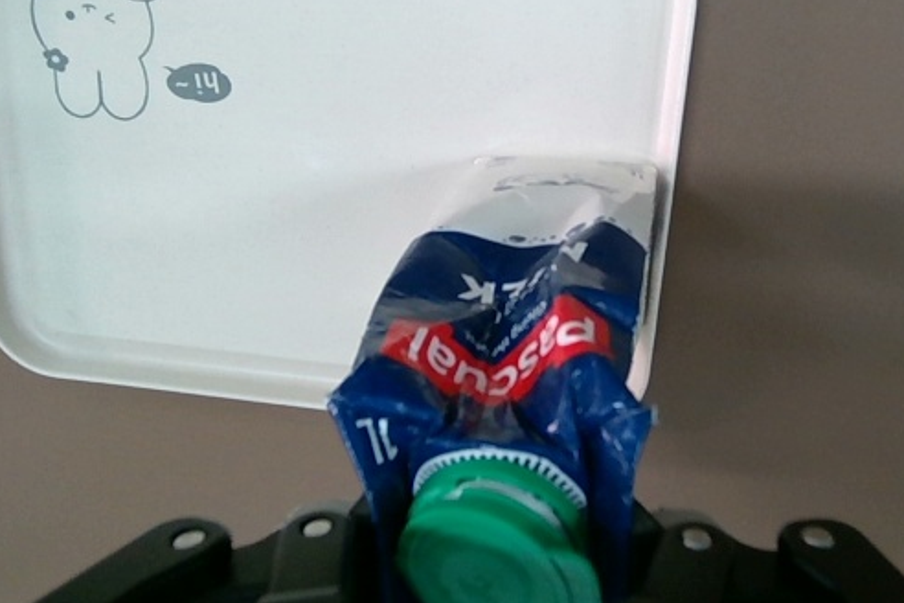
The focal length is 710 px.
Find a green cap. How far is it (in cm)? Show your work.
Location: (493, 557)
Opposite edges: (397, 559), (582, 548)
Span in the image = √((582 - 397)² + (559 - 548)²) = 185 px
True span ≈ 2.9 cm
Distance = focal length × true span / span in the image = 710 × 2.9 / 185 = 11.1 cm
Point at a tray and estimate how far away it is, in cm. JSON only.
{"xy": [230, 85], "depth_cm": 30.2}
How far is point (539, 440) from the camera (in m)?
0.109
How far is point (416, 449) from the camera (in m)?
0.111
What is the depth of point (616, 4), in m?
0.281
